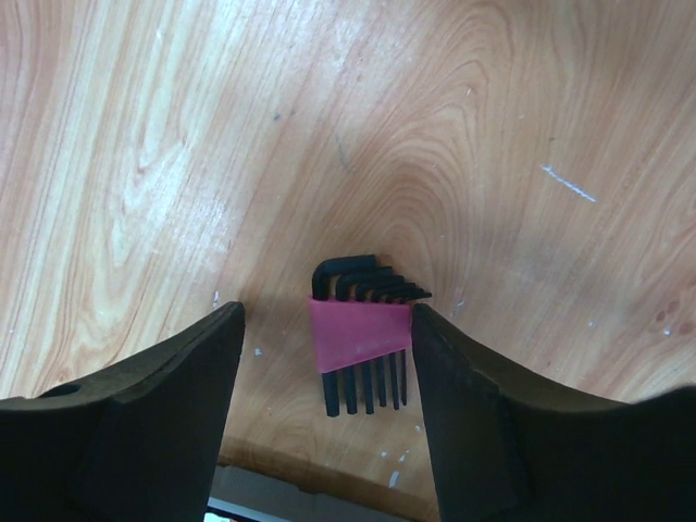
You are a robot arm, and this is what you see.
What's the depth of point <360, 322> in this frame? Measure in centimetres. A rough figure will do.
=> 15 centimetres
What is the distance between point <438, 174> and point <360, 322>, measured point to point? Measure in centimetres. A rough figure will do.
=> 6 centimetres
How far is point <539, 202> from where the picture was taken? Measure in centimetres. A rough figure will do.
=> 14 centimetres
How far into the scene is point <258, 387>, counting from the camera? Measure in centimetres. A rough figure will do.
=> 16 centimetres
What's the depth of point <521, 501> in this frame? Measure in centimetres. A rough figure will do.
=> 7 centimetres
